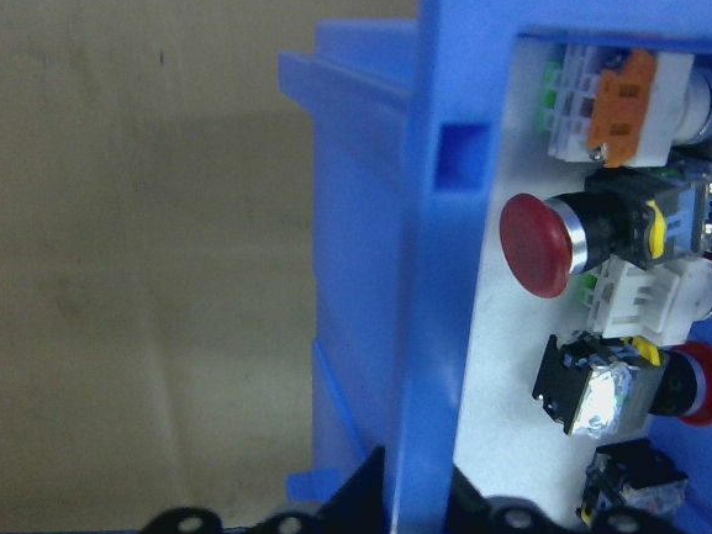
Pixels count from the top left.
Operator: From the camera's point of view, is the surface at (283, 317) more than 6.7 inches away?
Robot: Yes
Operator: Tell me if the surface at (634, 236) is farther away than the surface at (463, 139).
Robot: Yes
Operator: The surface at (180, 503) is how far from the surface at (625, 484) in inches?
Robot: That's roughly 12.3 inches.
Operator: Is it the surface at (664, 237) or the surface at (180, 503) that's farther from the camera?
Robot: The more distant is the surface at (180, 503).
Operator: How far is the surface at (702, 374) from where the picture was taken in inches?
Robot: 9.9 inches from the camera.
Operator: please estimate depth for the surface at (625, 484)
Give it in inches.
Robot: Its depth is about 11.0 inches.
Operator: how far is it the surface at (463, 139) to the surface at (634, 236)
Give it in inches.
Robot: My estimate is 6.0 inches.
